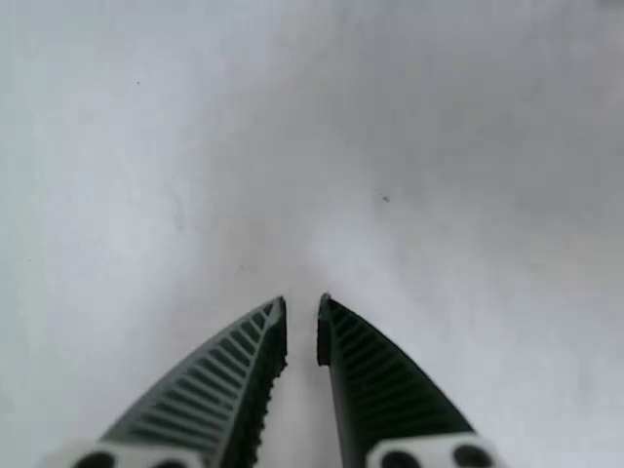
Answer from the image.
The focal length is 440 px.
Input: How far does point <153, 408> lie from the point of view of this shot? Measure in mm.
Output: Depth: 87 millimetres.
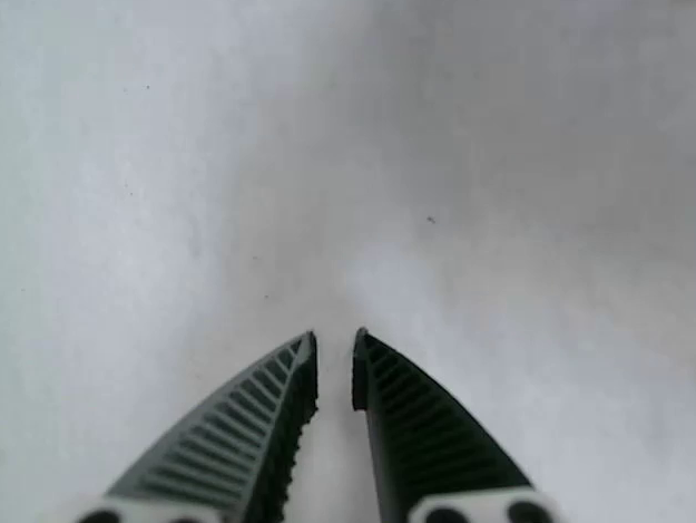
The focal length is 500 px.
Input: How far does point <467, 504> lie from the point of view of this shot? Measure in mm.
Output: Depth: 75 millimetres.
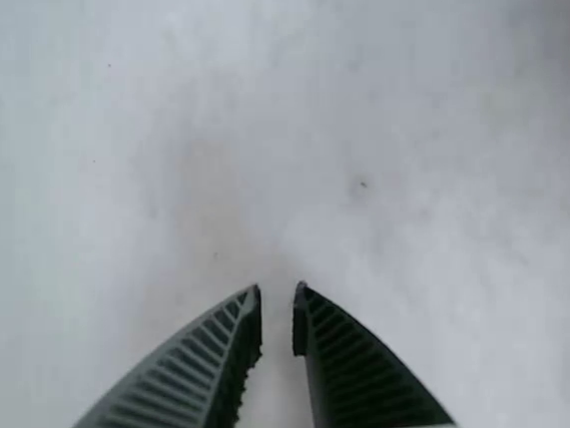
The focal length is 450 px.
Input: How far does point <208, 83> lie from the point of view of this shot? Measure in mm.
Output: Depth: 163 millimetres.
